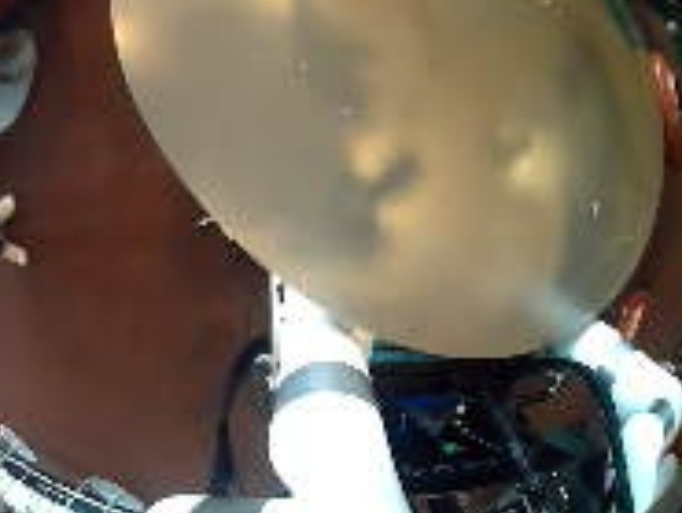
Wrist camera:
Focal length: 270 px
Operator: Please compare the spot at pixel column 182, row 79 and the spot at pixel column 75, row 374 and say which is nearer to the camera.
Robot: Of the spot at pixel column 182, row 79 and the spot at pixel column 75, row 374, the lower depth value goes to the spot at pixel column 182, row 79.
Operator: Let me know the depth of the spot at pixel column 234, row 212. Round it.
Robot: From the lens, the spot at pixel column 234, row 212 is about 9 in away.
Operator: Compute the depth of the spot at pixel column 75, row 300 in camera coordinates. Round it.
Robot: The distance between the lens and the spot at pixel column 75, row 300 is 37 in.
Operator: Give me the range from the camera to the spot at pixel column 226, row 308. Round it.
Robot: The z-distance from the camera to the spot at pixel column 226, row 308 is 43 in.
